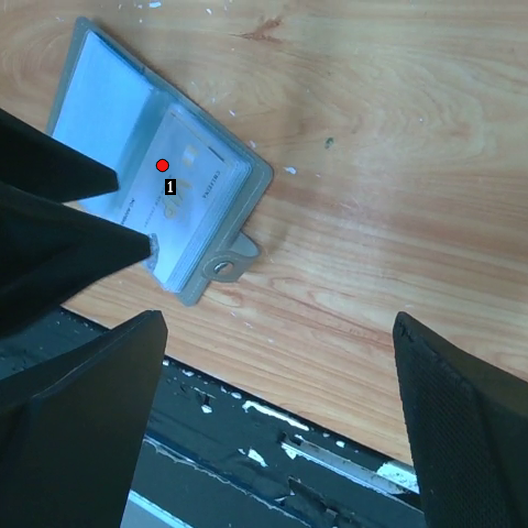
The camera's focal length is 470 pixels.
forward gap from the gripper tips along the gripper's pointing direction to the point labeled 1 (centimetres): 13
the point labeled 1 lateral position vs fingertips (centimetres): left 7
